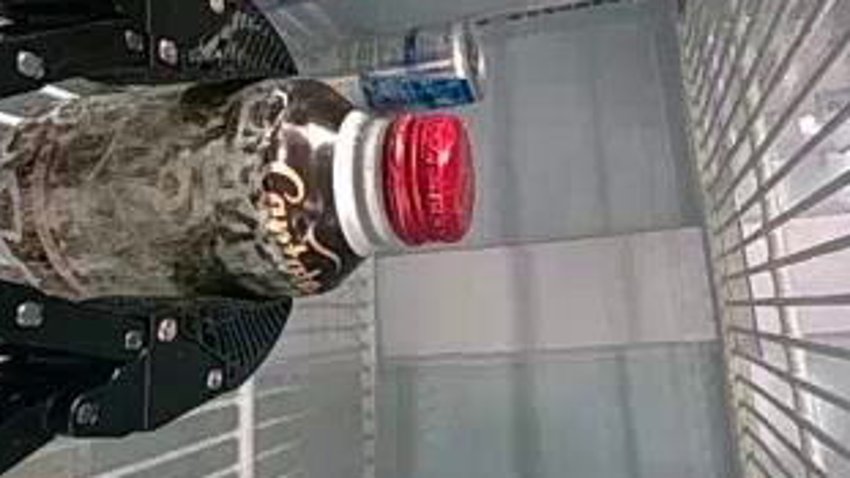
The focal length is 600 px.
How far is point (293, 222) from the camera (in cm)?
13.1
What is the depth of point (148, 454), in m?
0.265
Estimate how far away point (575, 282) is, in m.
0.459
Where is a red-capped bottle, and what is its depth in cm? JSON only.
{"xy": [217, 189], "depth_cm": 13.1}
